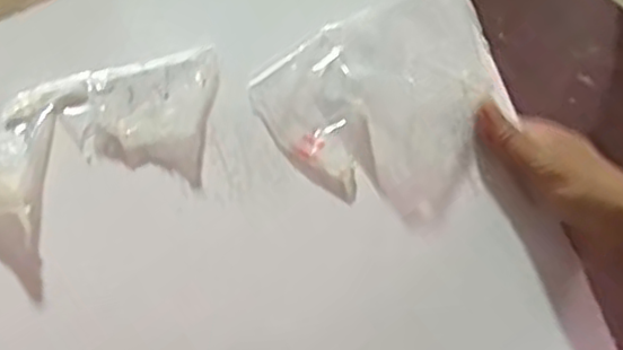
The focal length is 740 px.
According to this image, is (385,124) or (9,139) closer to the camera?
(9,139)

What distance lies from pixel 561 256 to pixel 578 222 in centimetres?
3.1

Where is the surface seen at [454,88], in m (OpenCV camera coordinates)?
(0.085, -0.052, 0.479)

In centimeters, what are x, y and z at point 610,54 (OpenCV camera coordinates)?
(74.5, -29.9, 206.4)

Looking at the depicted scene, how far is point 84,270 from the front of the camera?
1.258 feet

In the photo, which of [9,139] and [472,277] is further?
[472,277]

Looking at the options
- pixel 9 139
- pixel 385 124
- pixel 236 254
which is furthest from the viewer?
pixel 385 124

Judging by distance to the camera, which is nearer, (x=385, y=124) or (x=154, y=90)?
(x=154, y=90)

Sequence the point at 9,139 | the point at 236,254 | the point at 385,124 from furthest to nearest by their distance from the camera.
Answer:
the point at 385,124 > the point at 236,254 > the point at 9,139

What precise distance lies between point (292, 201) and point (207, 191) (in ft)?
0.170

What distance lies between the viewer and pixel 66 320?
0.375m

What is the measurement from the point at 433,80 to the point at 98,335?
25.2cm

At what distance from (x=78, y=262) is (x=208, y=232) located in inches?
2.95

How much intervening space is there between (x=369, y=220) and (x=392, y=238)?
0.018 m

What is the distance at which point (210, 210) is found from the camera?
41.4 cm

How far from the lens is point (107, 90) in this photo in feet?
1.294

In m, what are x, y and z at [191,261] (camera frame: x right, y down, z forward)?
(-0.067, 0.048, 0.407)

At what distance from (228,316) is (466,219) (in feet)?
0.533

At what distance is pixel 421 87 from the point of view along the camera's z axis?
470 millimetres

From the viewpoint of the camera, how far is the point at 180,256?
0.406 m

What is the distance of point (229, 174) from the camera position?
1.382ft

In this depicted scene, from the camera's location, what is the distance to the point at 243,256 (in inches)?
16.46

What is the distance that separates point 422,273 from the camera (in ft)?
1.510
